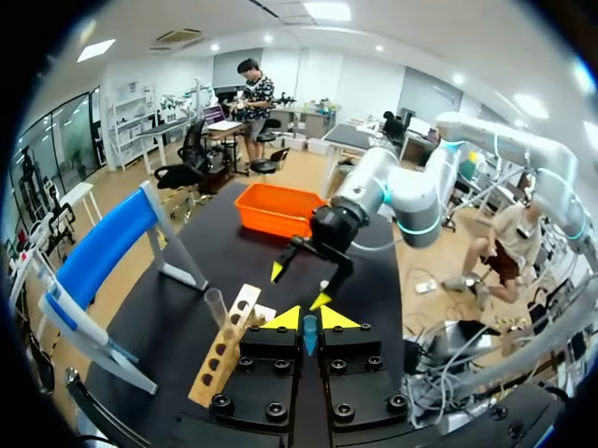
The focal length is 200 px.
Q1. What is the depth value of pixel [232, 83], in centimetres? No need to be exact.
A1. ~423 cm

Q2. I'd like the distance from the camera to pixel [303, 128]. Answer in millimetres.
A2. ~3572 mm

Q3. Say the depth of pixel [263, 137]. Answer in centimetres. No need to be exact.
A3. ~235 cm

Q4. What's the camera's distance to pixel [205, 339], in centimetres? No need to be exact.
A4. ~33 cm

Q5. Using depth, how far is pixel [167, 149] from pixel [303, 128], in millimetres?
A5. ~3110 mm

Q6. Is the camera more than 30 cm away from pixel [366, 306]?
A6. yes

